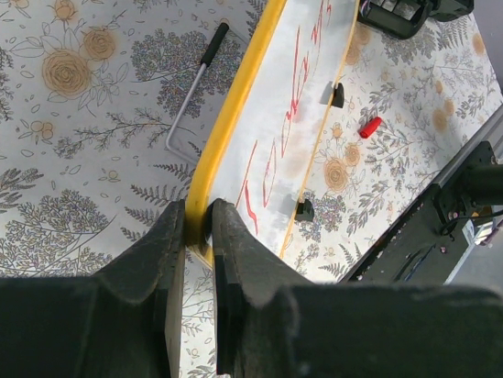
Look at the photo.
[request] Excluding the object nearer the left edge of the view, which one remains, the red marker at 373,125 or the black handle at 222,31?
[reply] the red marker
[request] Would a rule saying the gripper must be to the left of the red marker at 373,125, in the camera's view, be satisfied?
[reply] yes
